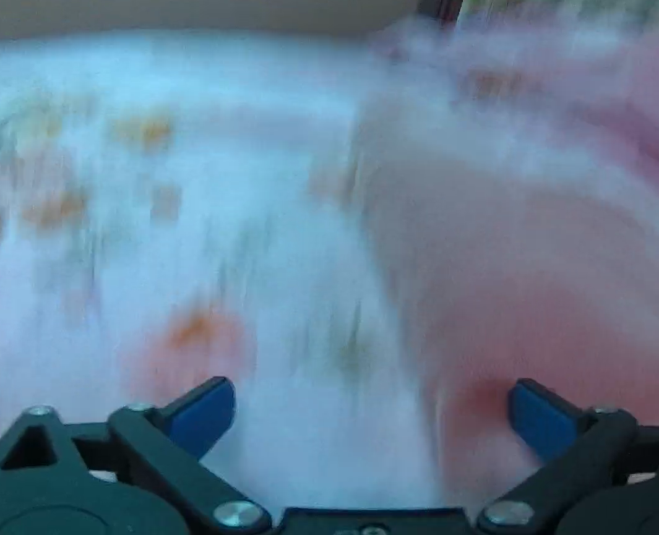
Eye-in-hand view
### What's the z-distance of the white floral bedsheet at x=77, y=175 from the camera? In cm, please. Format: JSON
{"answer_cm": 26.8}

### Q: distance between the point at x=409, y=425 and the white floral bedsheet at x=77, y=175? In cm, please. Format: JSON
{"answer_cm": 25.5}

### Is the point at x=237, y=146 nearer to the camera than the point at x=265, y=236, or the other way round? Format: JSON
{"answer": "point at x=265, y=236"}

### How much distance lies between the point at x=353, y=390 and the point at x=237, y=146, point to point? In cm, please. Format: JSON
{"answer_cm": 23.9}

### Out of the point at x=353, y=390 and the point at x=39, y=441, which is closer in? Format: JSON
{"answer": "point at x=39, y=441"}

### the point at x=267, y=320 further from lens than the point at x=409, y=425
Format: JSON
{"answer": true}

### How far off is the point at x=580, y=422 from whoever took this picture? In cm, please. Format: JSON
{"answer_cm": 9.4}

